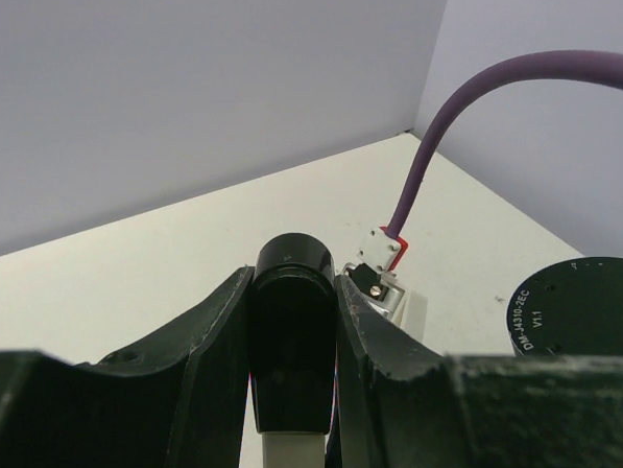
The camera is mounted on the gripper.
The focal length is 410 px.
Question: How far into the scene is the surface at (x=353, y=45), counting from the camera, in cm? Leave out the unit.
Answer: 65.8

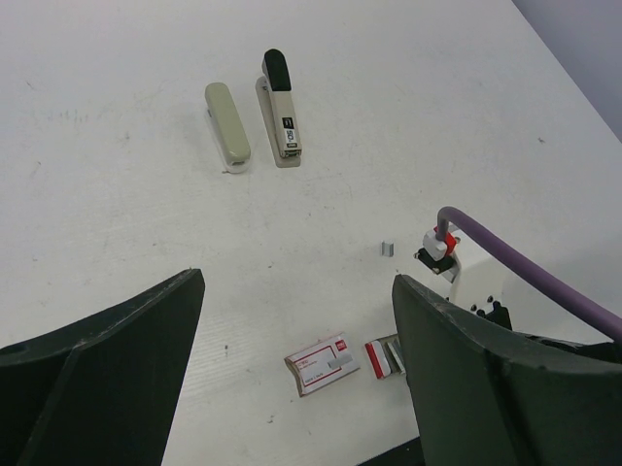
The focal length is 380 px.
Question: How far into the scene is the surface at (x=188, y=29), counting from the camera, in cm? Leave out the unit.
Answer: 55.0

